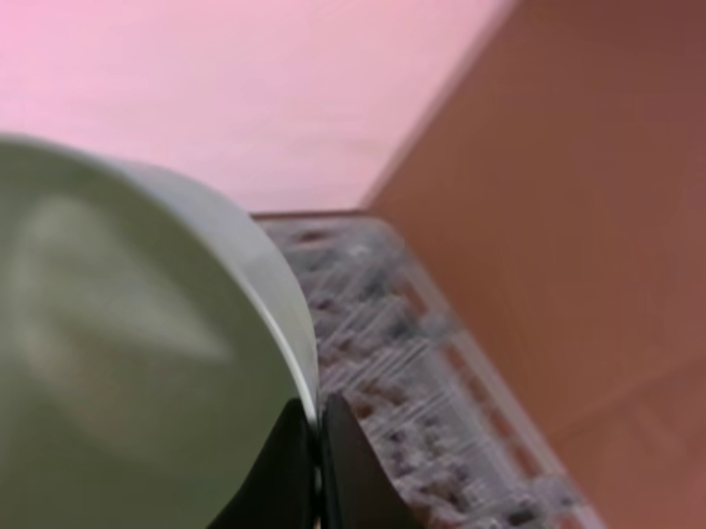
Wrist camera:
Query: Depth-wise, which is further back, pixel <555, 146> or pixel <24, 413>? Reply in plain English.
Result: It would be pixel <555, 146>.
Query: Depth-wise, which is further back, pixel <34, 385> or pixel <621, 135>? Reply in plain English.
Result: It would be pixel <621, 135>.
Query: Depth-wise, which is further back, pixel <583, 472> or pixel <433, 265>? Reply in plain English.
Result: It would be pixel <433, 265>.
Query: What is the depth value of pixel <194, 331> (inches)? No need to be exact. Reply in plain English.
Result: About 5 inches.
